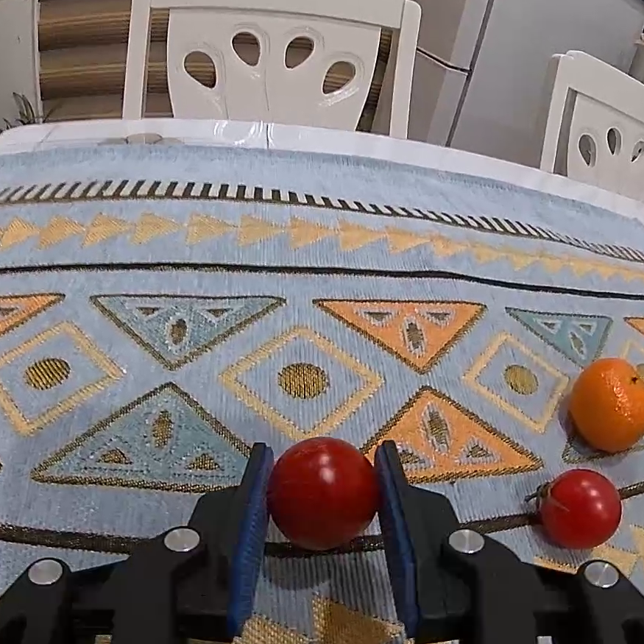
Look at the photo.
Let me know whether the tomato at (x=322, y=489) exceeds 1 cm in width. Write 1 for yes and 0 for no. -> 1
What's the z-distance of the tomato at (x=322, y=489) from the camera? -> 10.5 cm.
